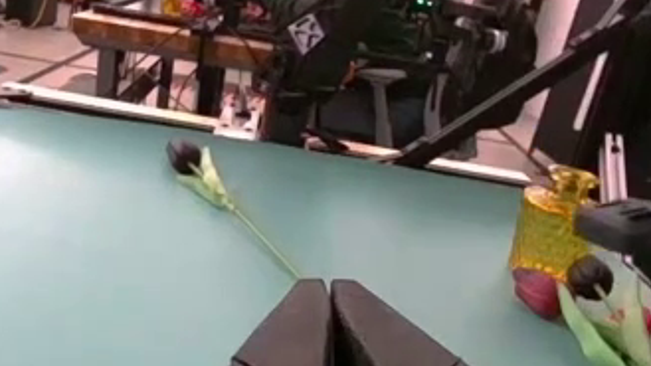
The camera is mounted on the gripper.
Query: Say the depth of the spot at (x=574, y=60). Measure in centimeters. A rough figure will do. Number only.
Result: 74
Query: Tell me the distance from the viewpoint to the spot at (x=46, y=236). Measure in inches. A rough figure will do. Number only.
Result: 19
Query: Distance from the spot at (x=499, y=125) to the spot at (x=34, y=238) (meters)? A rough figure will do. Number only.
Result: 0.52
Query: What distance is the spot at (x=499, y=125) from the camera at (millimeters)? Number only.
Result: 760
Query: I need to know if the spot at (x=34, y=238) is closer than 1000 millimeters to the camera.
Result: Yes
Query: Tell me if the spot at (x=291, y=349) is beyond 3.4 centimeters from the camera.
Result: Yes
